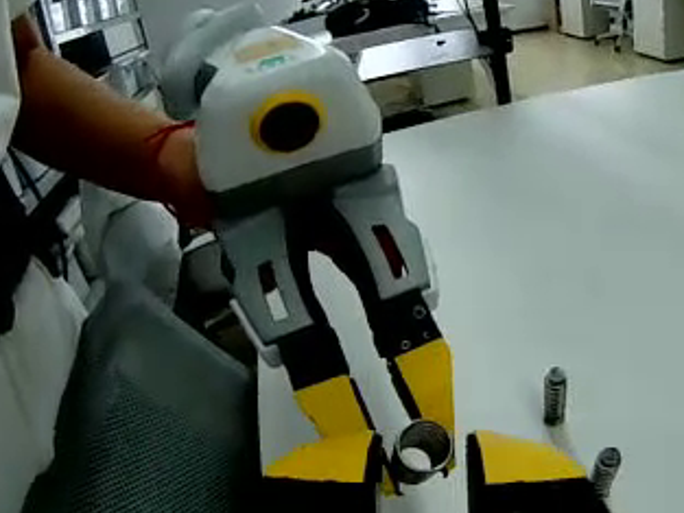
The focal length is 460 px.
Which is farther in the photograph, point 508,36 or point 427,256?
point 508,36

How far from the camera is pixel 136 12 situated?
281.2cm

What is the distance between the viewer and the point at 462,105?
3032 mm

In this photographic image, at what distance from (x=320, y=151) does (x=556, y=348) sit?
0.929 feet

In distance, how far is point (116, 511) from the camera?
248 mm

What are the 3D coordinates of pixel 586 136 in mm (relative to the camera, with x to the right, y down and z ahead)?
(384, -190, 640)

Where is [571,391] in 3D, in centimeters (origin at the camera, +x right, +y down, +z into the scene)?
(17.4, 11.0, 31.7)

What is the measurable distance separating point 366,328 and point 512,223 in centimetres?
21.7

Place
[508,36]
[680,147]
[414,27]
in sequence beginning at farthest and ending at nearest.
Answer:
1. [414,27]
2. [508,36]
3. [680,147]

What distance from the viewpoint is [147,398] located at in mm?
331

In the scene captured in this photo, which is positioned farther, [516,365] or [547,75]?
[547,75]

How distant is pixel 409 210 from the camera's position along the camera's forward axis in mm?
596

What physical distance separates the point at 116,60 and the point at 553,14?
14.606 feet

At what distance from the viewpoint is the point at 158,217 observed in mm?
1010

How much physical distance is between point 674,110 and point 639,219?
0.390 m

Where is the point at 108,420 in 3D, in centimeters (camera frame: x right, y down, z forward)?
(-17.6, 12.0, 29.4)

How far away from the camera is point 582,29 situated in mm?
3816

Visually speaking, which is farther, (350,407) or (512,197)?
(512,197)

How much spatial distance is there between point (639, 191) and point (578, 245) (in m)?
0.145

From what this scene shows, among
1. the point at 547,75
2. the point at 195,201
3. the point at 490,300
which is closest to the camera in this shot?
the point at 195,201

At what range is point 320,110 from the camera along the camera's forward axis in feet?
0.545

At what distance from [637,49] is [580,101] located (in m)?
3.495

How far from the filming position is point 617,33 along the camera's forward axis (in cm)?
349.2
